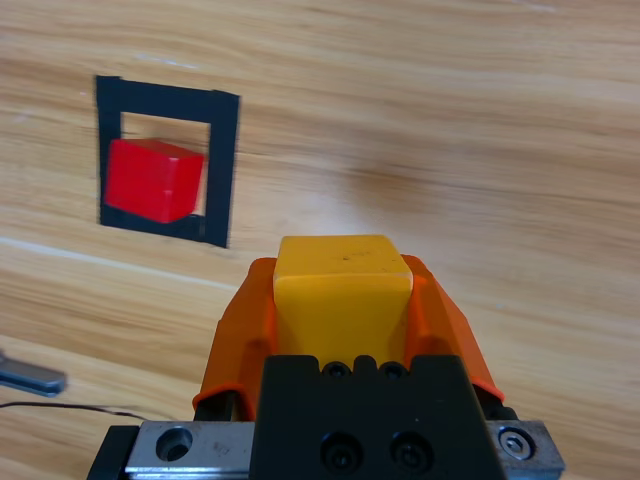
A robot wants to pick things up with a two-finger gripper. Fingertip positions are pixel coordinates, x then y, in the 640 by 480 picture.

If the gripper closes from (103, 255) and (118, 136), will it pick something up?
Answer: No

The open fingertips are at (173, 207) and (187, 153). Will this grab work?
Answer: No

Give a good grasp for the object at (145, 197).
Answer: [[148, 233], [175, 108]]

